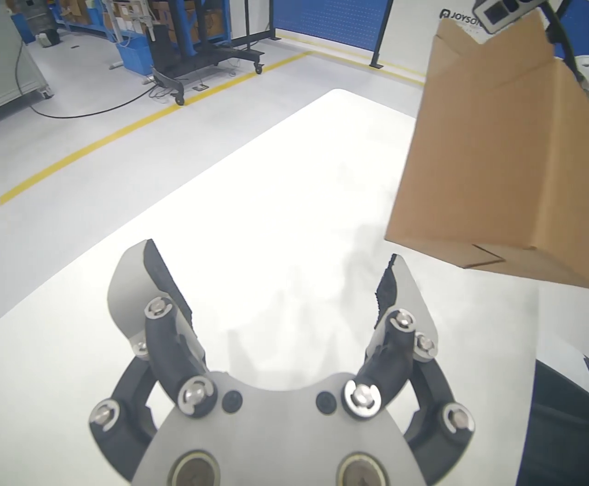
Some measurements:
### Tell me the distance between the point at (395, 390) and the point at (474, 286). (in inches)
Around 14.6 in.

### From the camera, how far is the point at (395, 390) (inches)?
Around 2.5 in.

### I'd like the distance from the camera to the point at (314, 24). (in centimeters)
Around 261.1 cm.

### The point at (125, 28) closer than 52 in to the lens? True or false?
False.

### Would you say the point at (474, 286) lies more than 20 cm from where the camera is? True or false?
True.

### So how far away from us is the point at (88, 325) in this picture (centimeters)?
Around 24.3 cm.

